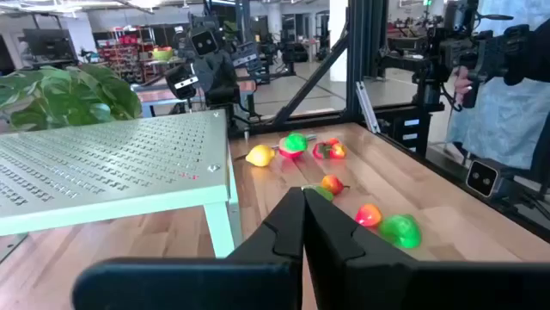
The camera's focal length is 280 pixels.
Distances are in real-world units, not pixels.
Straight-line distance, the spot at (x=209, y=166) to the spot at (x=317, y=197): 161 mm.
The z-distance from the camera to the spot at (x=317, y=197) is 97 mm.
Looking through the camera, the spot at (x=209, y=166) is about 240 mm away.
The depth of the spot at (x=51, y=90) is 453 mm.
In this photo, of the spot at (x=477, y=182) and the spot at (x=107, y=40), the one closer to the camera is the spot at (x=477, y=182).
The spot at (x=399, y=189) lies at roughly 409 mm from the camera.
The camera sees the spot at (x=115, y=164) at a depth of 259 mm.
The estimated distance from the spot at (x=107, y=40) to the spot at (x=115, y=164) is 3440 mm.
